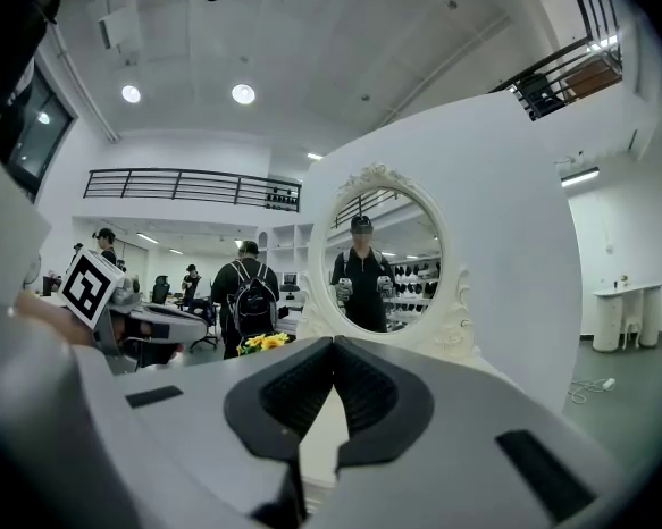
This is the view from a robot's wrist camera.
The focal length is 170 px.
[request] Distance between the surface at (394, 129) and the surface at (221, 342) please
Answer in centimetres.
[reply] 406.2 centimetres
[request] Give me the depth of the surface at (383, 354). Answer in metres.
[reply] 0.079 metres
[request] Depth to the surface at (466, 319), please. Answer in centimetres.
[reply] 48.4 centimetres
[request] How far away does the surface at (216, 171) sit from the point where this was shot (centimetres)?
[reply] 330.8 centimetres
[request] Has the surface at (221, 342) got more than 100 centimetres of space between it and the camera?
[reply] yes
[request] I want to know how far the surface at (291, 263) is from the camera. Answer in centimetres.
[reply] 230.5 centimetres
